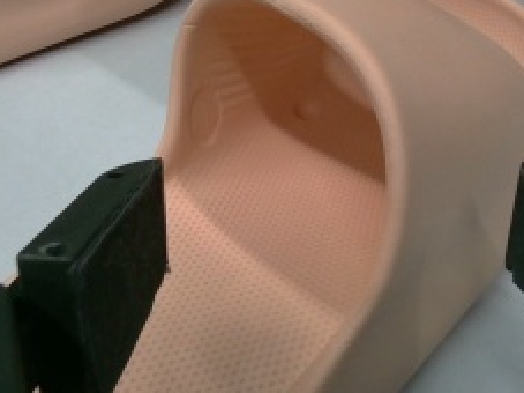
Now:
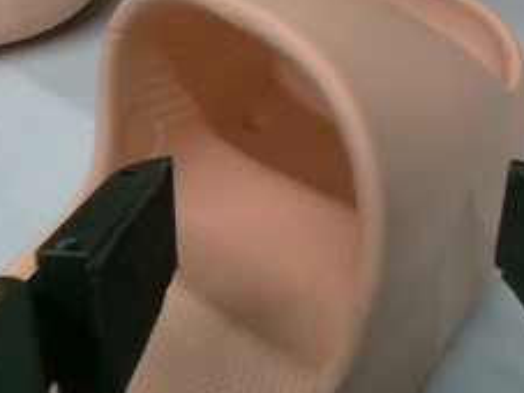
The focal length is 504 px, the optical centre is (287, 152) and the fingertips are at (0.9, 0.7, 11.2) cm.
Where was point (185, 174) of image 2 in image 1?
[238, 156]
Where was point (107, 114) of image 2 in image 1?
[177, 96]
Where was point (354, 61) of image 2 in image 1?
[395, 58]
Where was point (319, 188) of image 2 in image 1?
[359, 173]
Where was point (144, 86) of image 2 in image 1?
[209, 73]
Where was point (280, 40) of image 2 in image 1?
[331, 35]
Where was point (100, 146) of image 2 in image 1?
[170, 123]
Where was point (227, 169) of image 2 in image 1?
[275, 154]
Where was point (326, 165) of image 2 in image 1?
[366, 153]
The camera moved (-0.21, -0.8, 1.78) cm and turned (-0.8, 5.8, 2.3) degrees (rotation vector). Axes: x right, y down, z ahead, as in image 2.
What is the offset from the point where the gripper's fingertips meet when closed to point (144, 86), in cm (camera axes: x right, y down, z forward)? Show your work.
Match in image 1: (209, 73)
Lens distortion: small
Corrected for the turn = (209, 73) rotated by (0.8, -5.8, -2.3) degrees = (152, 68)
Shift in y = 68 - 86 = -18 px
Pixels from centre = 68 - 152 = -84 px
Depth = (focal length * move down - pixels from centre * move ahead) / shift = (504 * (-0.8) - (-84) * 1.78) / (-18) = (-403.2 - (-149.52)) / (-18) = -253.68 / (-18) = 14.1 cm
Right of the camera = (x - centre x) * depth / focal length = (144 - 287) * 14.1 / 504 = -4.0 cm
Down from the camera = (y - centre y) * depth / focal length = (86 - 152) * 14.1 / 504 = -1.8 cm
Offset = (right, down, depth) - fingertips = (-4.0, -1.8, 14.1) - (0.9, 0.7, 11.2) = (-4.9, -2.5, 2.9) cm
Is that point where the fingertips would close? no
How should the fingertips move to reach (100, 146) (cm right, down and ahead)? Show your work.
Match in image 1: (170, 123)
Lens distortion: small
Corrected for the turn = (170, 123) rotated by (0.8, -5.8, -2.3) degrees = (113, 121)
Shift in y = 121 - 146 = -25 px
Pixels from centre = 121 - 152 = -31 px
Depth = (focal length * move down - pixels from centre * move ahead) / shift = (504 * (-0.8) - (-31) * 1.78) / (-25) = (-403.2 - (-55.18)) / (-25) = -348.02 / (-25) = 13.9 cm
Right of the camera = (x - centre x) * depth / focal length = (100 - 287) * 13.9 / 504 = -5.2 cm
Down from the camera = (y - centre y) * depth / focal length = (146 - 152) * 13.9 / 504 = -0.2 cm
Offset = (right, down, depth) - fingertips = (-5.2, -0.2, 13.9) - (0.9, 0.7, 11.2) = (-6.1, -0.9, 2.7) cm
Is that point where the fingertips would close? no
